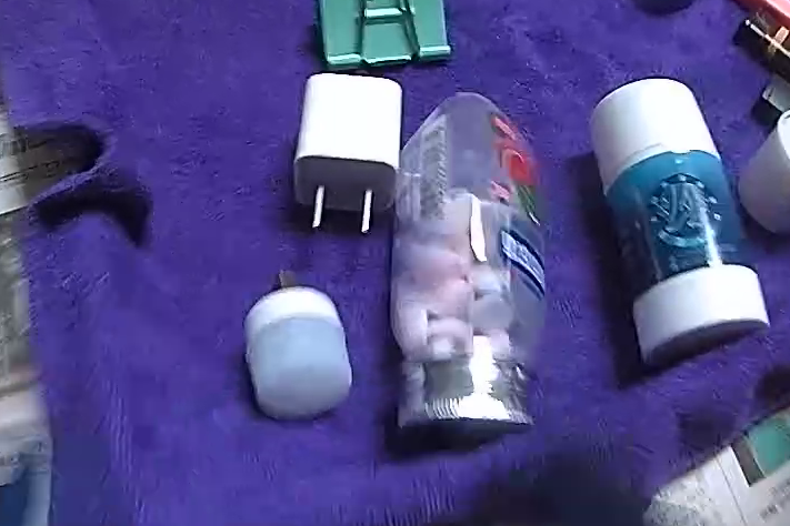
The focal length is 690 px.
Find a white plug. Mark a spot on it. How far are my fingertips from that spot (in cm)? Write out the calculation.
Where the fingertips would meet: pixel (301, 425), depth ≈ 13.1 cm
White plug: pixel (345, 150), depth ≈ 17.0 cm
Ahead = object depth - fingertip depth = 17.0 - 13.1 = 3.9 cm
Right of the fingertips ≈ 1.1 cm
Down from the fingertips ≈ -5.9 cm
Total distance = sqrt(ahead^2 + right^2 + down^2) = sqrt(3.9^2 + 1.1^2 + (-5.9)^2) = 7.2 cm
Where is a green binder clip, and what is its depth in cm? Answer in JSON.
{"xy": [381, 20], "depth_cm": 21.0}
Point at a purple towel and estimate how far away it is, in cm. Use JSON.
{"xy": [270, 519], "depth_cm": 12.1}
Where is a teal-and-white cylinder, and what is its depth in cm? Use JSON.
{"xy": [676, 220], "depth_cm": 15.2}
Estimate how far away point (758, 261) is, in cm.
18.0
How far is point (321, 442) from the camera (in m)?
0.15
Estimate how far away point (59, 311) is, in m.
0.14
